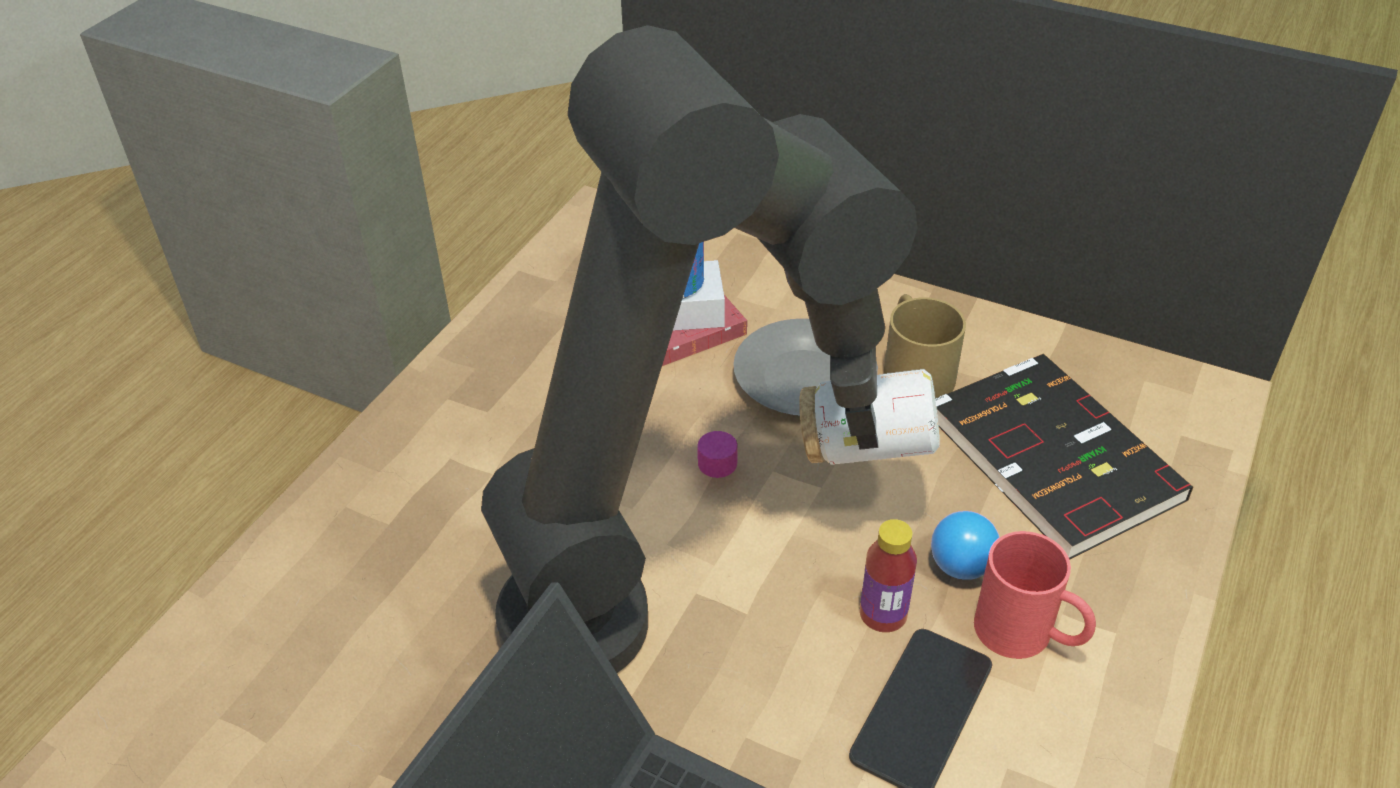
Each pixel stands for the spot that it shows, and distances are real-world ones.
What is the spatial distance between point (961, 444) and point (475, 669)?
568 mm

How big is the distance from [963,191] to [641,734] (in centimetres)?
87.8

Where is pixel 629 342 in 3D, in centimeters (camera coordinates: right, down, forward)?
(-5.3, -3.9, 94.3)

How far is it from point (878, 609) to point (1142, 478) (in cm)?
34.0

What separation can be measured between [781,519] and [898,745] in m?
0.28

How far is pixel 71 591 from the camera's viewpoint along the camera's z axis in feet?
7.92

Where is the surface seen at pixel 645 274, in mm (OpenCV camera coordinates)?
(-39, -86, 908)

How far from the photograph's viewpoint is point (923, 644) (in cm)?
117.5

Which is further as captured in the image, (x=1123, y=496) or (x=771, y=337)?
(x=771, y=337)

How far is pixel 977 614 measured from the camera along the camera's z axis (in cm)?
118.3

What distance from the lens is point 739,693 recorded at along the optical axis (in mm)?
1149

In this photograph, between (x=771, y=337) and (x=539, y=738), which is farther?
(x=771, y=337)

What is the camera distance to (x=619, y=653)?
3.756ft

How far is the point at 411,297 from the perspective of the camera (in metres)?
2.56

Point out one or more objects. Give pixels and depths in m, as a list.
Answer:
- bottle (888,578): 1.139 m
- phone (921,711): 1.124 m

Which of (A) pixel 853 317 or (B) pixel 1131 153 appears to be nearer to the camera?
(A) pixel 853 317

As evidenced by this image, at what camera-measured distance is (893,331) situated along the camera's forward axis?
1.38 metres

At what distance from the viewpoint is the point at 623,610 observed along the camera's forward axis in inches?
46.24
